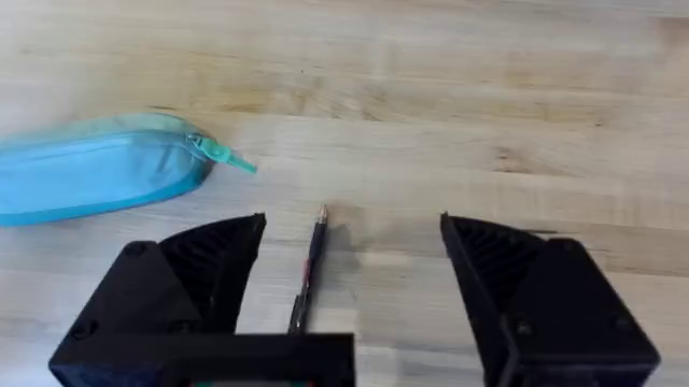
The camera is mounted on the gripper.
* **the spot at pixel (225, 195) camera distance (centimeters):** 40.6
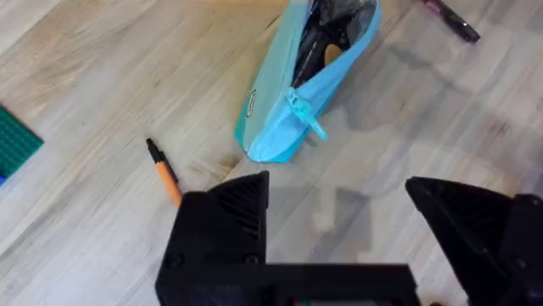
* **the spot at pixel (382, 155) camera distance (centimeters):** 40.2
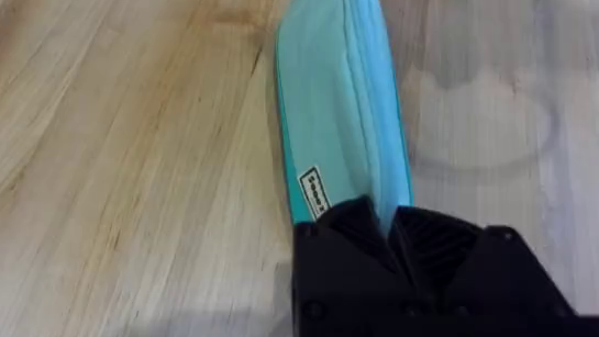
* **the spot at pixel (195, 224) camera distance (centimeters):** 27.0
